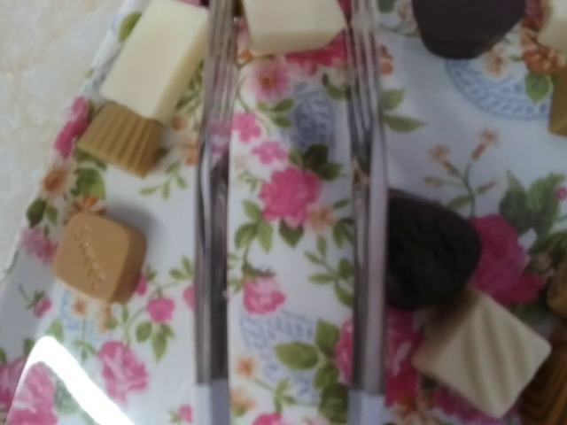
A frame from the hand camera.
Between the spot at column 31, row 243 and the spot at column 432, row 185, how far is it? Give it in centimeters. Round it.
Somewhere around 12 centimeters.
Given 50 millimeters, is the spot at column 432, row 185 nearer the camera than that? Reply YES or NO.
NO
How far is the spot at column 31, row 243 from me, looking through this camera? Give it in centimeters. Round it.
It's about 13 centimeters away.
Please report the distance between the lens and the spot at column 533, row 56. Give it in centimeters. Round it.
The depth is 12 centimeters.
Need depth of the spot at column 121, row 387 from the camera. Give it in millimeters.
132 millimeters from the camera.
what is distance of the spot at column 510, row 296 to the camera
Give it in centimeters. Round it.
I'd estimate 12 centimeters.
